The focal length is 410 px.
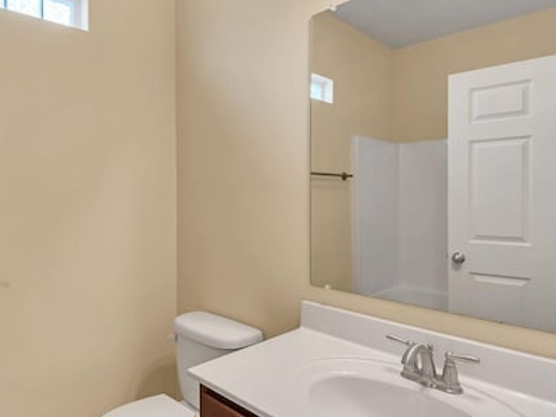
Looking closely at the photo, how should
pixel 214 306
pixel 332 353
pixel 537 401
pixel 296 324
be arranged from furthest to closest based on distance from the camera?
1. pixel 214 306
2. pixel 296 324
3. pixel 332 353
4. pixel 537 401

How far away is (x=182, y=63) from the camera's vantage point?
2.02 metres

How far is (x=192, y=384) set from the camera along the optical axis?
1.74 metres

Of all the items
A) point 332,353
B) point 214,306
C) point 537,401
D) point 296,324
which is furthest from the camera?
point 214,306

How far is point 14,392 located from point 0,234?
0.65 metres

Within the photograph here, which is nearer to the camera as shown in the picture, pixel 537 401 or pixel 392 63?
pixel 537 401

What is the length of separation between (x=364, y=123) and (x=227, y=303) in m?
0.97

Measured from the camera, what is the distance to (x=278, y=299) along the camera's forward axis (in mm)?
1671

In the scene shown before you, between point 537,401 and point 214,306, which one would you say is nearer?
point 537,401

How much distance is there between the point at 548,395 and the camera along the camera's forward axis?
1.10 m

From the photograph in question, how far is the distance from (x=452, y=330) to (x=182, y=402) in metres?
1.24

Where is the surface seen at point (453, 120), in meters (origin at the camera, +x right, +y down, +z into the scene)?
(0.49, -0.25, 1.27)

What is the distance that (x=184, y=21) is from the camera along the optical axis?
1999 mm

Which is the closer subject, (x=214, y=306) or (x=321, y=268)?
(x=321, y=268)

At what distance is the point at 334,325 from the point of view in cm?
147

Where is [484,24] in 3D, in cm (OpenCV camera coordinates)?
(55, -51, 122)

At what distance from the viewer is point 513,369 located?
1144 millimetres

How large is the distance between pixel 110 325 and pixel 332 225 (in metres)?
1.13

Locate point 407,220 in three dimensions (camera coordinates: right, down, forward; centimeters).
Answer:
(40, 4, 138)

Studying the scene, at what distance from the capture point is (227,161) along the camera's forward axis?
5.97 ft

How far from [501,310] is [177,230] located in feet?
4.70

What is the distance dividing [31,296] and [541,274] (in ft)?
5.64

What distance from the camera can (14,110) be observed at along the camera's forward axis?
1483mm
